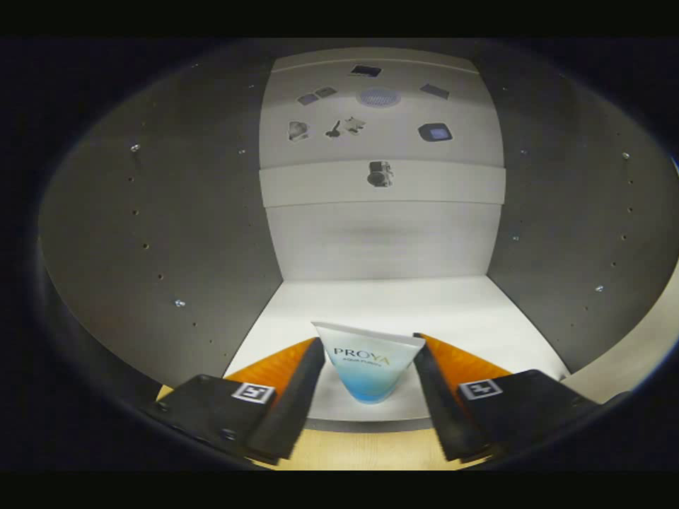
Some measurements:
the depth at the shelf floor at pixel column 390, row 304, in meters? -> It's 0.291 meters away.
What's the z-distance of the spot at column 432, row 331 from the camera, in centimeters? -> About 22.6 centimeters.
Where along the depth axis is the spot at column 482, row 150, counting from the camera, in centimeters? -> Looks like 25.1 centimeters.
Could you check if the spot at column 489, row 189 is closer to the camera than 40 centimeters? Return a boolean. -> True
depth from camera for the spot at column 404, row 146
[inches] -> That's 10.7 inches.
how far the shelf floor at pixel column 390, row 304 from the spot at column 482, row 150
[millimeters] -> Somewhere around 284 millimeters.
